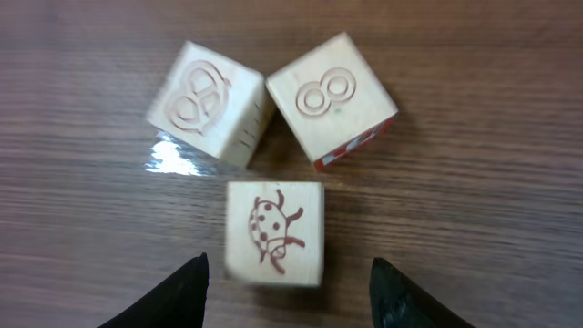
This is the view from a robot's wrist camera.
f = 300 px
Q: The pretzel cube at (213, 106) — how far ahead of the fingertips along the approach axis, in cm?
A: 2.1
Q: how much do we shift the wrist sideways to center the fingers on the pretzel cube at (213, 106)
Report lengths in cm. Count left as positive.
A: 2.4
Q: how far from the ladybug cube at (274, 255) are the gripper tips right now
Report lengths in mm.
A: 12
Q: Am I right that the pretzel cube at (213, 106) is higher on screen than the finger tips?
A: yes
